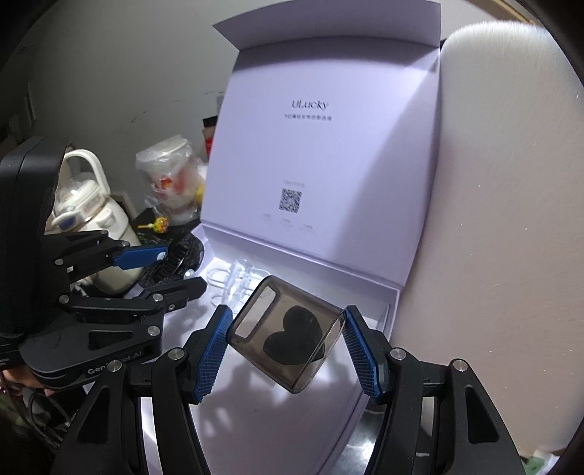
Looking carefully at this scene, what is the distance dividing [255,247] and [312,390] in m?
0.14

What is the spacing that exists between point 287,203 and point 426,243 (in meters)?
0.12

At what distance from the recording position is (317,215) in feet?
0.60

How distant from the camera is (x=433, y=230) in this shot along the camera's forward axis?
128mm

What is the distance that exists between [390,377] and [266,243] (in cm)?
16.5

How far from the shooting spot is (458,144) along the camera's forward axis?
0.09 metres

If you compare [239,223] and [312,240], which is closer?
[312,240]

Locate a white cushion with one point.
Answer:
(493,219)

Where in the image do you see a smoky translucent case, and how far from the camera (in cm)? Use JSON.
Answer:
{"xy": [288, 334], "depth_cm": 9.0}

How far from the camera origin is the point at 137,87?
0.39 meters

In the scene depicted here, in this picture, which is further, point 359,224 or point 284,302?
point 359,224

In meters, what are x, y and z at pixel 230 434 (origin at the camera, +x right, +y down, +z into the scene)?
(-0.047, 0.151, 0.134)

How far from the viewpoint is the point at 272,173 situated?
0.636 feet

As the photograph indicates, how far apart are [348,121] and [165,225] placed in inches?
12.22

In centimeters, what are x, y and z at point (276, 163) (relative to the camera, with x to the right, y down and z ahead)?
(-1.0, -7.6, 19.1)

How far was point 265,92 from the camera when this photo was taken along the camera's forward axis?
183mm

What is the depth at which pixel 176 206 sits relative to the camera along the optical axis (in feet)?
1.09

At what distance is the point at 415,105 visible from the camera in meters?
0.13

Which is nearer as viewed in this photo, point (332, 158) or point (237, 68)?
point (332, 158)
